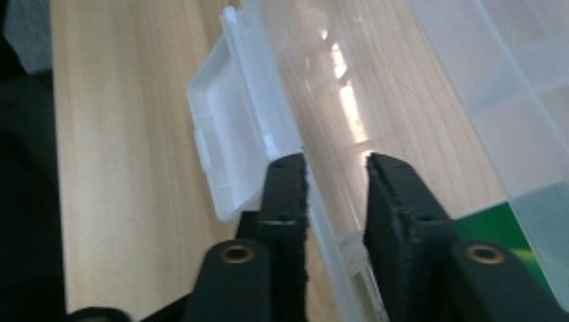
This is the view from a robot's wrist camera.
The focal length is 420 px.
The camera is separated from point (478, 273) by 64 mm.
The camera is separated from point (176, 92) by 251 mm.
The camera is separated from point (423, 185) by 88 mm.
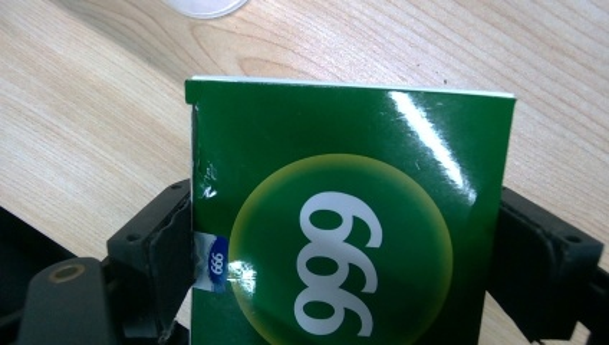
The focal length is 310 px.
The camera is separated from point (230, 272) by 75 mm.
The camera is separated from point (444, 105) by 63 mm.
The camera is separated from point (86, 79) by 152 mm.
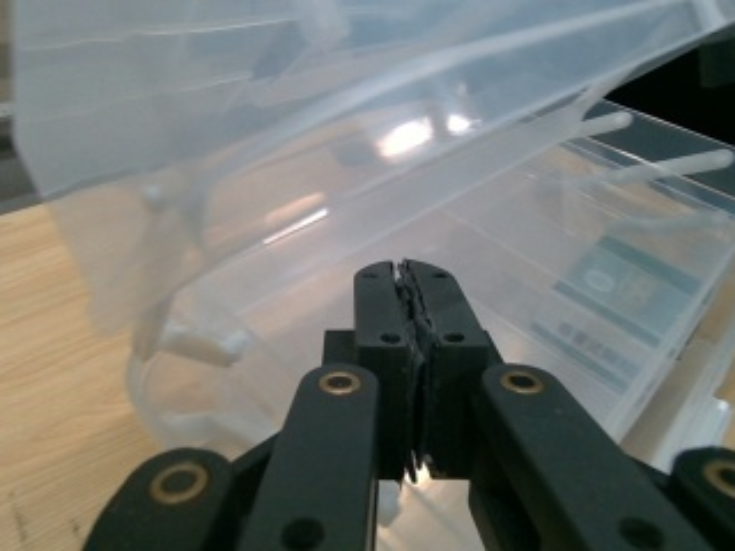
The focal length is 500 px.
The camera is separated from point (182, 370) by 315 mm.
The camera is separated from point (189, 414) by 290 mm.
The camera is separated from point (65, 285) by 364 mm.
